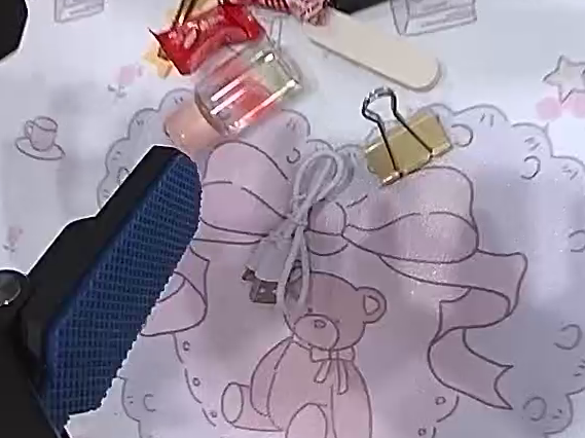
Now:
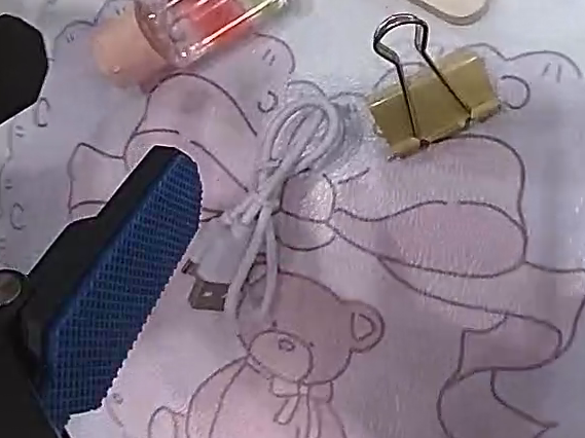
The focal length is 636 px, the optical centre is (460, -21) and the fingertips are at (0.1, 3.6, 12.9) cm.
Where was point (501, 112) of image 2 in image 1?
[453, 149]
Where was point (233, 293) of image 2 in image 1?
[281, 290]
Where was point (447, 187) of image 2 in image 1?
[421, 203]
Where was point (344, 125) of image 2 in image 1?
[347, 167]
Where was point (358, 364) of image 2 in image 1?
[370, 332]
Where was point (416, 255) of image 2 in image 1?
[404, 251]
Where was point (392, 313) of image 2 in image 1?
[390, 293]
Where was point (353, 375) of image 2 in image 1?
[367, 340]
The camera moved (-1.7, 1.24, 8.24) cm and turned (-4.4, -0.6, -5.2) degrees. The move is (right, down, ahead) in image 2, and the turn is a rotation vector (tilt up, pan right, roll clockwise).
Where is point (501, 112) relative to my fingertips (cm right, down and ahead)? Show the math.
Match in image 1: (453, 149)
Lens distortion: small
With the camera's turn undone = (453, 149) rotated by (4.4, 0.6, 5.2) degrees = (447, 97)
Disparity in x = 447 − 501 = -54 px
Pixels from centre = 447 − 460 = -13 px
Depth = (focal length × move right − pixels from centre × move ahead) ÷ disparity = (636 × (-1.7) − (-13) × 8.24) ÷ (-54) = (-1081.2 − (-107.12)) ÷ (-54) = -974.08 ÷ (-54) = 18.0 cm
Right of the camera = (x − centre x) × depth ÷ focal length = (501 − 460) × 18.0 ÷ 636 = 1.2 cm
Down from the camera = (y − centre y) × depth ÷ focal length = (112 − (-21)) × 18.0 ÷ 636 = 3.8 cm
Offset = (right, down, depth) − fingertips = (1.2, 3.8, 18.0) − (0.1, 3.6, 12.9) = (1.1, 0.2, 5.1) cm
Between the fingers? no
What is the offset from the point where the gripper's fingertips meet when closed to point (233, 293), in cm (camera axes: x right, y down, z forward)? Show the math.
Match in image 1: (281, 290)
Lens distortion: too large to triangulate
Estimated depth ≈ 16.0 cm
Right of the camera ≈ -6.6 cm
Down from the camera ≈ 9.1 cm
Offset = (right, down, depth) − fingertips = (-6.6, 9.1, 16.0) − (0.1, 3.6, 12.9) = (-6.7, 5.5, 3.1) cm
Between the fingers? no
